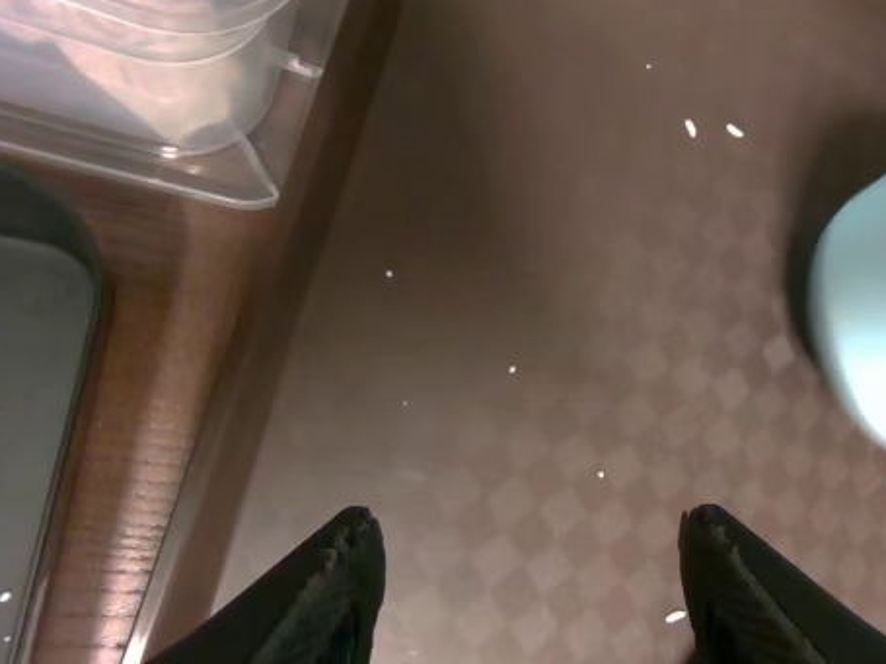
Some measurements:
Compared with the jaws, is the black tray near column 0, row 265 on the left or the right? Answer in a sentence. Relative to my fingers, the black tray near column 0, row 265 is on my left.
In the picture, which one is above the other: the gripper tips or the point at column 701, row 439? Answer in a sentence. In the picture, the point at column 701, row 439 is above the gripper tips.
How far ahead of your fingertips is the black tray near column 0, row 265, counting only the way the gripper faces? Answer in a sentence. The black tray near column 0, row 265 lies ahead of the gripper tips, along the gripper axis, by 71 mm.
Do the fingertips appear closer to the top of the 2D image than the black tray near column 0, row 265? No.
